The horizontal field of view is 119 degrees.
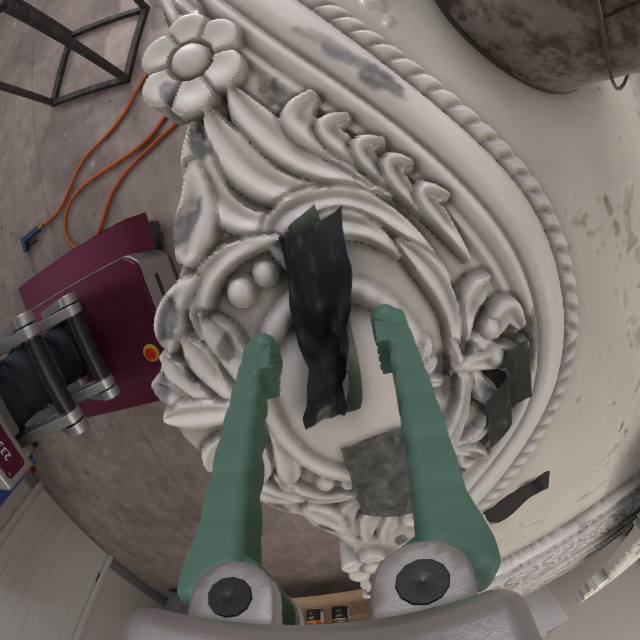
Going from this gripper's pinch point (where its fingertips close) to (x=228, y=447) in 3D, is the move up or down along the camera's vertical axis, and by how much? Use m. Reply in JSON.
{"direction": "down", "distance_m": 0.029}

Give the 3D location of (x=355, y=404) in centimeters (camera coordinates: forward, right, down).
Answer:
(20.6, 2.5, 5.8)

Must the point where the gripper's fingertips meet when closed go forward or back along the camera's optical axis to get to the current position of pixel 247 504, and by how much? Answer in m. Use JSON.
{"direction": "back", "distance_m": 0.106}

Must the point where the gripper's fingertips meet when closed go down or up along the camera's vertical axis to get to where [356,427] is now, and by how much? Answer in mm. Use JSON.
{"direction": "down", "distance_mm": 71}

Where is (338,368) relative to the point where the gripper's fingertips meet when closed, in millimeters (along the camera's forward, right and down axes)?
(19, 9, 19)

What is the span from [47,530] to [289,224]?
2536 millimetres

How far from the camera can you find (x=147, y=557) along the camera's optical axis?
148.4cm

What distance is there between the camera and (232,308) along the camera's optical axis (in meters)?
0.200

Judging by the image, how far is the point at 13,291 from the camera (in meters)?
0.881

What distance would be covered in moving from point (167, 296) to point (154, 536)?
6.650ft

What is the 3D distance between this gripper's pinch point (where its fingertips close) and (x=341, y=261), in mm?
46

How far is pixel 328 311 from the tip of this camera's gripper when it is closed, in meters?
0.016

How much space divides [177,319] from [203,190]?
86mm

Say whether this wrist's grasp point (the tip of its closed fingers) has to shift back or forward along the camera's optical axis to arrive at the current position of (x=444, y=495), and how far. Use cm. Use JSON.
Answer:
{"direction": "back", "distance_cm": 11.9}

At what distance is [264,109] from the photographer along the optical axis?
153mm

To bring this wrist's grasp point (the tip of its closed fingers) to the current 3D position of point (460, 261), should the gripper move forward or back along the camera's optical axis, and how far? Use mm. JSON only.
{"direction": "forward", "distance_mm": 24}

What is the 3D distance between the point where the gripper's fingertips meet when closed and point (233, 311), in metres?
0.069

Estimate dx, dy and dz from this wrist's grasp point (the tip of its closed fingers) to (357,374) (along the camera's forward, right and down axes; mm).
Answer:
(31, 22, 25)

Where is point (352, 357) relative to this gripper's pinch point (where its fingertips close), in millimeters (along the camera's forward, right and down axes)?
(28, 18, 13)

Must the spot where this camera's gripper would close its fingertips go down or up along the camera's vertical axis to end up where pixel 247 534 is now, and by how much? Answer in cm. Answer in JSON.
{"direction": "down", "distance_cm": 4.0}
